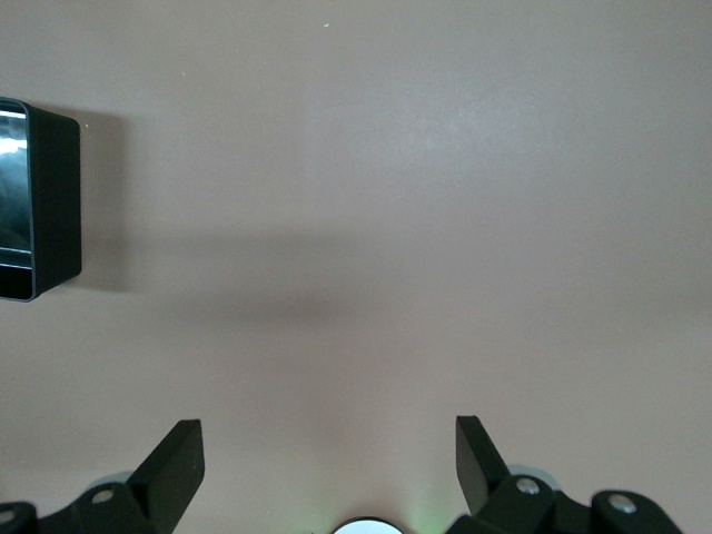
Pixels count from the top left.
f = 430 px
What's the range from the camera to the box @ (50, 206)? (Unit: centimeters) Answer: Approximately 53.9 centimeters.
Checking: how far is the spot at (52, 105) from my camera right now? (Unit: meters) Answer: About 0.579 meters.
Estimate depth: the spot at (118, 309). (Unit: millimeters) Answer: I'd estimate 645 millimeters.
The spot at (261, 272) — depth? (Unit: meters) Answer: About 0.622 meters.
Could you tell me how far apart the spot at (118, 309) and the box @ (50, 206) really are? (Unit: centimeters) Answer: The distance is about 17.8 centimeters.
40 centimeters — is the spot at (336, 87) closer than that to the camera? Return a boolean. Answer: false
